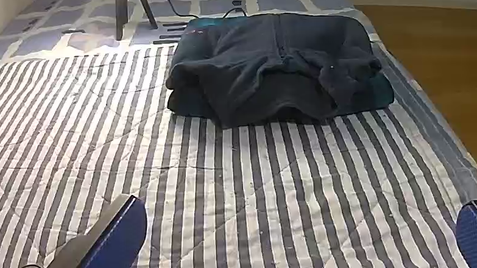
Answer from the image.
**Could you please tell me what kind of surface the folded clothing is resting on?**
A striped, quilted fabric cover

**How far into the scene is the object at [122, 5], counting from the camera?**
Roughly 753 mm from the viewpoint.

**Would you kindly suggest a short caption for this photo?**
A dark garment lies folded on top of a teal item on a striped cloth.

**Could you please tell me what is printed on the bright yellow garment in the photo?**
The garment in view is actually a dark, bluish-black colour rather than bright yellow, and no print is plain to see on it.

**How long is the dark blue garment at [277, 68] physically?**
Best guess, 316 mm.

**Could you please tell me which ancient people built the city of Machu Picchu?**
The Inca

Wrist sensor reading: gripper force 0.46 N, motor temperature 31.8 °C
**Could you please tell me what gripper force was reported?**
0.46 N

